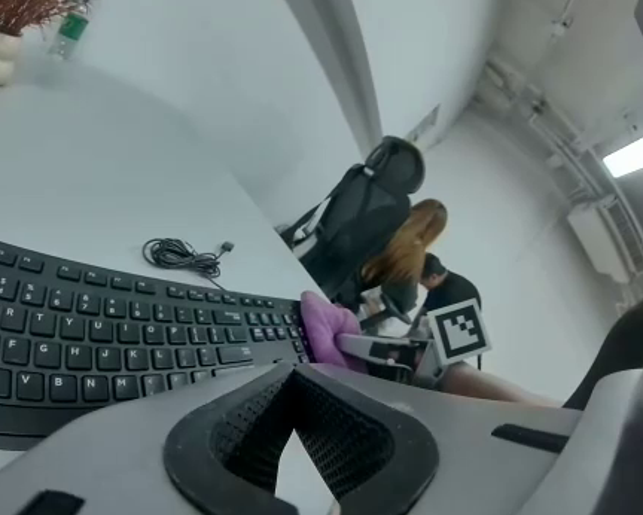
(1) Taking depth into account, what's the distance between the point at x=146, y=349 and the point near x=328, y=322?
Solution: 24.3 centimetres
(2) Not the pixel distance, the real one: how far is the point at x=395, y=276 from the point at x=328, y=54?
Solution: 109.5 centimetres
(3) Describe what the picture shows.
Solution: A black keyboard and a coiled black cable lie on a white desk in front of a gripper, with a purple-gloved hand at the keyboard's edge and people near a black office chair in the background.
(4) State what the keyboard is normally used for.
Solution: Typing on a computer
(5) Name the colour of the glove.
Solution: The glove is purple.
